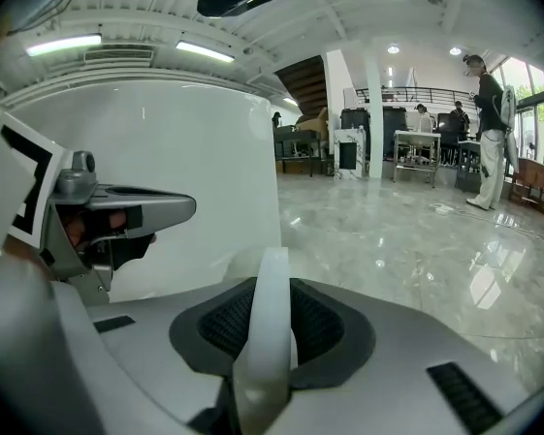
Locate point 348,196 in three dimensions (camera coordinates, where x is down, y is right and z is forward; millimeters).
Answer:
(-206, 762, 1342)

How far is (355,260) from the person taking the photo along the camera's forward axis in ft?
1.80

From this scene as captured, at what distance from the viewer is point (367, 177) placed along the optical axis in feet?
7.26

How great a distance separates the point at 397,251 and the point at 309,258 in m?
0.41

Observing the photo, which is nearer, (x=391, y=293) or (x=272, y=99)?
(x=391, y=293)

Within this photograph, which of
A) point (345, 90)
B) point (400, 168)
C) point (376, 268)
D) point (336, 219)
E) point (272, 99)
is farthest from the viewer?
point (272, 99)

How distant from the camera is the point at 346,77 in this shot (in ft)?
8.99

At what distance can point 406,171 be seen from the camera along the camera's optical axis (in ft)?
6.28

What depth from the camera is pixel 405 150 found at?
1867 mm

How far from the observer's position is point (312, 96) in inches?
131.10

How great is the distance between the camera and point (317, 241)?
2.311 feet

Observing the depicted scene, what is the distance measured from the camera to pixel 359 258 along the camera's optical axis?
55.4cm

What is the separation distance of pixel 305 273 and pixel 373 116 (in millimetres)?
2777

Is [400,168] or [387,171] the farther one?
[387,171]

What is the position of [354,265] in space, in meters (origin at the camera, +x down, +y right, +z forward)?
(0.195, 0.322, 0.519)

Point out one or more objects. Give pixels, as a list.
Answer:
- floor (420, 246)

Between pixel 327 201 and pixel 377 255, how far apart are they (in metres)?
0.76

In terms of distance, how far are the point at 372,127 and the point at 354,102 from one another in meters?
1.77
